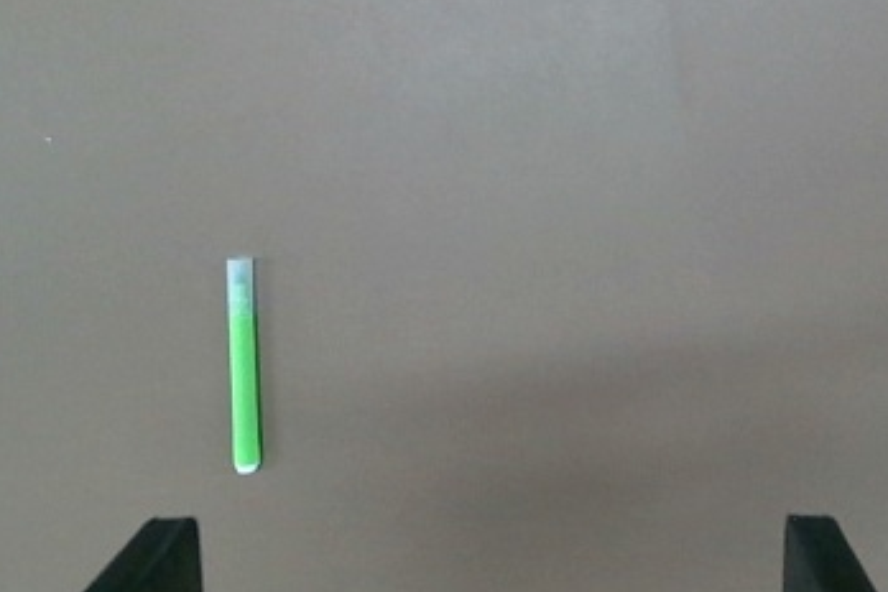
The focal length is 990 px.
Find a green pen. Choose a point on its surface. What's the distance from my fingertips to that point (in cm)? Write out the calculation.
Where the fingertips would meet: pixel (494, 538), depth ~ 16.4 cm
Green pen: pixel (238, 269), depth ~ 58.3 cm
Ahead = object depth - fingertip depth = 58.3 - 16.4 = 41.9 cm
Right of the fingertips ~ -17.7 cm
Down from the fingertips ~ 0.0 cm
Straight-line distance = sqrt(ahead**2 + right**2 + down**2) = sqrt(41.9**2 + (-17.7)**2 + 0.0**2) = 45.5 cm
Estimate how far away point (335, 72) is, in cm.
58.3
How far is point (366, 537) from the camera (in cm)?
58.8
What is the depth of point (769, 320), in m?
0.58
